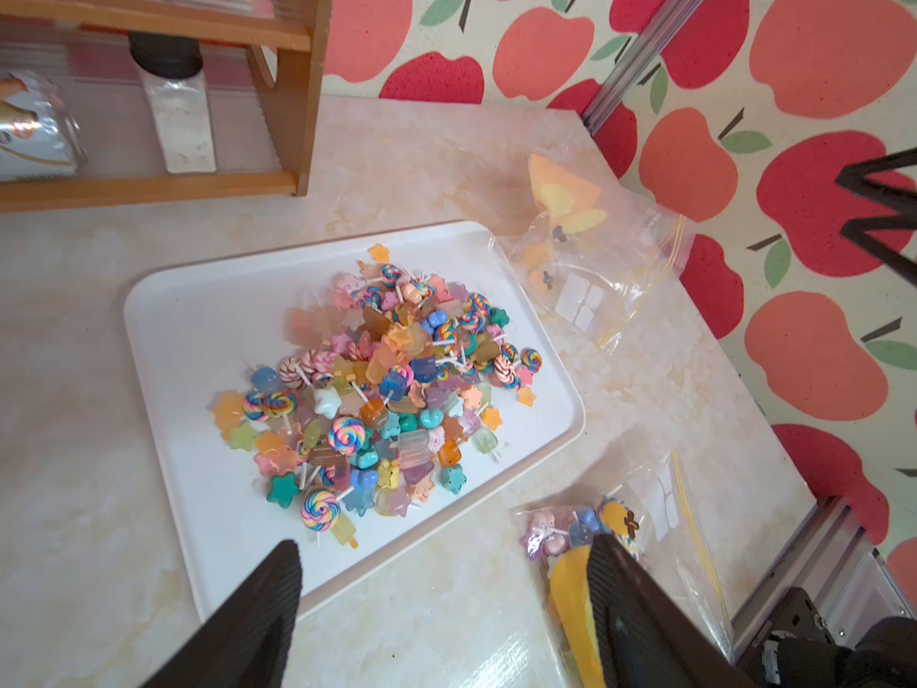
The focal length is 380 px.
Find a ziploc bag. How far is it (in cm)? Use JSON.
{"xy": [635, 505], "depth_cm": 36.6}
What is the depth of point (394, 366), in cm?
32.7
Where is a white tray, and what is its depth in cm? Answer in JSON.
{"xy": [203, 313], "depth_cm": 32.0}
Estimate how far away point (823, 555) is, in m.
0.507
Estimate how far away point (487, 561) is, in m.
0.334
